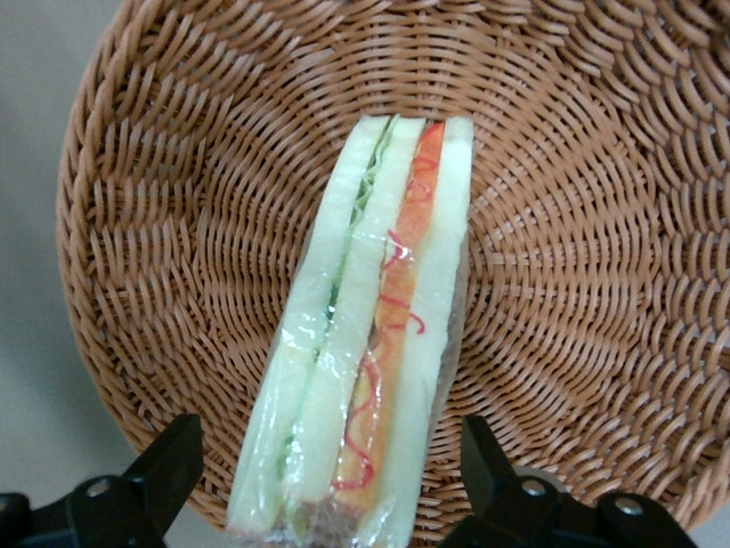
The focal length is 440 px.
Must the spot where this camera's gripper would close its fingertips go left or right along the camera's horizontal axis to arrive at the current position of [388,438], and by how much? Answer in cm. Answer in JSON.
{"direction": "right", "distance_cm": 1.7}

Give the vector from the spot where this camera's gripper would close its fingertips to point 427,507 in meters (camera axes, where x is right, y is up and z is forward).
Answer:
(0.042, -0.061, 0.056)

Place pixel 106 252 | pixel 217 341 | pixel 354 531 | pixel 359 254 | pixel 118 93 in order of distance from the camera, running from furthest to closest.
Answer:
pixel 217 341 → pixel 106 252 → pixel 118 93 → pixel 359 254 → pixel 354 531

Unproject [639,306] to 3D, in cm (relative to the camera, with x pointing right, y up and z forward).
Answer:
(12.2, -1.2, 19.8)

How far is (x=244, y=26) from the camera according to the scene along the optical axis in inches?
6.87

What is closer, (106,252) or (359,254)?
(359,254)

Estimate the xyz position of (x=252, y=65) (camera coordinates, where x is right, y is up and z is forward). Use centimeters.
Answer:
(-5.0, 9.3, 19.1)

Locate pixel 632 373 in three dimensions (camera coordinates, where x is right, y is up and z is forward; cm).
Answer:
(12.2, -4.3, 20.3)

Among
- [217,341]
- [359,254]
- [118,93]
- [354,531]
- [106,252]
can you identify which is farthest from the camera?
[217,341]

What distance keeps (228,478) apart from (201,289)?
9.5 centimetres

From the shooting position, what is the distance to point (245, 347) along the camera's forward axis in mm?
230

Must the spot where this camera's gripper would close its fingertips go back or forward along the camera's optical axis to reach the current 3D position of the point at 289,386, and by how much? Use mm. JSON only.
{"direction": "back", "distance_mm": 41}

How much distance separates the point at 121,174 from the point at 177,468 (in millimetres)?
127

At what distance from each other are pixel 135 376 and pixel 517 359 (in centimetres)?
17.9

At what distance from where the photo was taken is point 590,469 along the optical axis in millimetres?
199

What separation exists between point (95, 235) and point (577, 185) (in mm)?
206

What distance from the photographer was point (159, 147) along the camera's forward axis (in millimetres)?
192

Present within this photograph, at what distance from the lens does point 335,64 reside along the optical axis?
0.19 metres

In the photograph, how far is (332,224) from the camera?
0.489 feet

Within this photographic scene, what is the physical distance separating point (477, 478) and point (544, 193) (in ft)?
0.40

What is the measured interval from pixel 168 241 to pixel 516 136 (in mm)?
167

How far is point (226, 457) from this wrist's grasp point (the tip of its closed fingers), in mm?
90

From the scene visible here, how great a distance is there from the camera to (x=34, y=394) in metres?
0.28

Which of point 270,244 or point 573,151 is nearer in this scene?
point 573,151

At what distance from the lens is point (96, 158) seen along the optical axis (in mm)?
177

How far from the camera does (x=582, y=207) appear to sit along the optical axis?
0.19m
